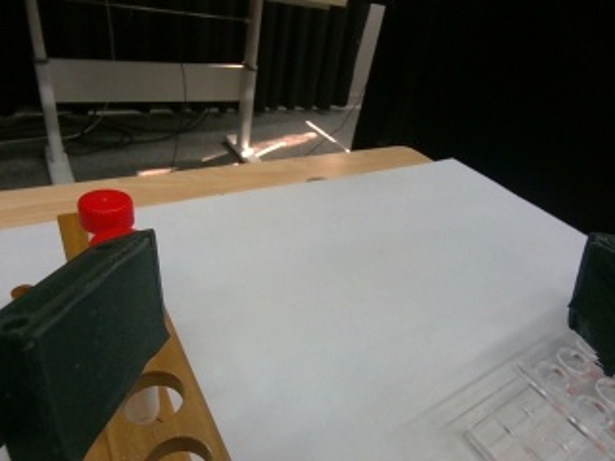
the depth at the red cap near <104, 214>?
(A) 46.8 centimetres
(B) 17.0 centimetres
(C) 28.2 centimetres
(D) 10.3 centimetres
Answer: B
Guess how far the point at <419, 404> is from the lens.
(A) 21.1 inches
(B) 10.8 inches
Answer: B
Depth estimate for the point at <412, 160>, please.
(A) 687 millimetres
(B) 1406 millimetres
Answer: A
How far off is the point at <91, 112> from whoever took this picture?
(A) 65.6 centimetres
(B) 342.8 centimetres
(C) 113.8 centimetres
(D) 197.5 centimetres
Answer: D
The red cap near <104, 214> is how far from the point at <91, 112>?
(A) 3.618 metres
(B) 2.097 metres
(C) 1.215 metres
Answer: B
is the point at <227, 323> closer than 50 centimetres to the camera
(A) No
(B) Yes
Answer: B
